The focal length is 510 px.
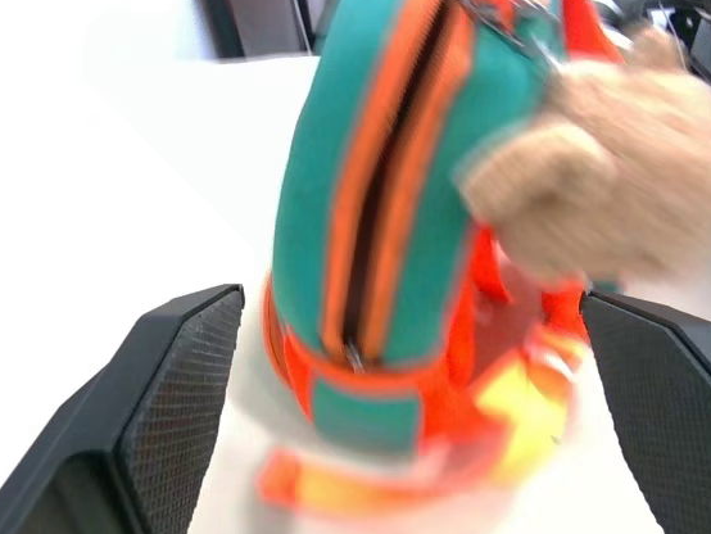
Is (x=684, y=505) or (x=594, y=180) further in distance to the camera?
(x=594, y=180)

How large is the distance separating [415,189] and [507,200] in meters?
0.023

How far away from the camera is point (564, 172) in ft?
0.384

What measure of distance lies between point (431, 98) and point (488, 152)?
1.9 centimetres

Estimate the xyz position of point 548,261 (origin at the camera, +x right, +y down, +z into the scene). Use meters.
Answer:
(0.051, -0.002, 0.131)

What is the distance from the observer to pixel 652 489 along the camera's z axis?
7.5 centimetres

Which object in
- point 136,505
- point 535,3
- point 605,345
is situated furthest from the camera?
point 535,3

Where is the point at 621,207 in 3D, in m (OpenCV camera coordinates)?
(0.067, -0.015, 0.124)

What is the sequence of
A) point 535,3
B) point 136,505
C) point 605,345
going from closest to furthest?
point 136,505, point 605,345, point 535,3

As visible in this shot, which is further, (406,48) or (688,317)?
(406,48)

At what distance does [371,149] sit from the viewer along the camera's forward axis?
0.126m

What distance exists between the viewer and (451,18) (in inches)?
4.71

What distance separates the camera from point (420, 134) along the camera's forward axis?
0.406 ft

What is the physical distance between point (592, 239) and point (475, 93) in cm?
4.7

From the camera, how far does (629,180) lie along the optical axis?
0.123m

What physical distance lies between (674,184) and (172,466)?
0.130 metres

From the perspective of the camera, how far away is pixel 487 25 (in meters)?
0.122

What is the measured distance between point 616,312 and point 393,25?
0.262 feet

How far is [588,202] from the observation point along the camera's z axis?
122 millimetres

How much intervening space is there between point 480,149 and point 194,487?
0.097m

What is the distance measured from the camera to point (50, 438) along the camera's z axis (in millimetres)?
60

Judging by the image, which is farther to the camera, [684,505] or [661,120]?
[661,120]

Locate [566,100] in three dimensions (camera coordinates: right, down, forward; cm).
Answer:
(5.3, -4.2, 12.6)
